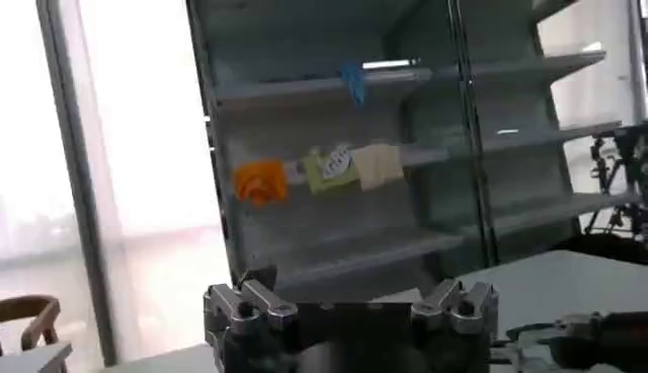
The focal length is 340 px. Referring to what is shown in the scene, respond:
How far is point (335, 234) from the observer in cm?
161.8

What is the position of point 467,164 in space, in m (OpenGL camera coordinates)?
(0.554, 0.101, -1.299)

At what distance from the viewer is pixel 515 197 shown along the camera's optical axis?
1813 millimetres

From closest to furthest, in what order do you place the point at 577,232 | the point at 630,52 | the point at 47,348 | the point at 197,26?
the point at 47,348, the point at 197,26, the point at 577,232, the point at 630,52

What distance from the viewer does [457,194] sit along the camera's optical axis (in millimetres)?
1400

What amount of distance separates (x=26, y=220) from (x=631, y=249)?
9.056 ft

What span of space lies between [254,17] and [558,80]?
5.416 feet

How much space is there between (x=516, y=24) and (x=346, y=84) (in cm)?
109.2

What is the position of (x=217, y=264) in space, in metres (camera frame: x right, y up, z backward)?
(-0.548, -0.372, -1.693)

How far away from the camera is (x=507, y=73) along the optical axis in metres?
1.511

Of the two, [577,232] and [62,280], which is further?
[577,232]

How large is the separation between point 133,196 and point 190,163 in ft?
1.048

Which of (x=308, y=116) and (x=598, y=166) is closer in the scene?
(x=308, y=116)

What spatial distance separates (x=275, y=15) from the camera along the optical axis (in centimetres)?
143.7

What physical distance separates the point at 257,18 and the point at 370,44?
59.3 centimetres

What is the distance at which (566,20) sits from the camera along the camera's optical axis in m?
1.909

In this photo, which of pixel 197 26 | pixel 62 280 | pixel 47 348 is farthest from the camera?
pixel 62 280

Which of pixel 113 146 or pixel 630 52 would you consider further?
pixel 630 52

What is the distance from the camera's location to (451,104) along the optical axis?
1.322m

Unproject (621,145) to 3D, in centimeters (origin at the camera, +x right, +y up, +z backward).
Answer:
(159.6, 24.4, -178.7)

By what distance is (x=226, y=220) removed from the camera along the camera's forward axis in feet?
3.497

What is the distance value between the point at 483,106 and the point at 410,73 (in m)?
0.627

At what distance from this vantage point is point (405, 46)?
1545 mm
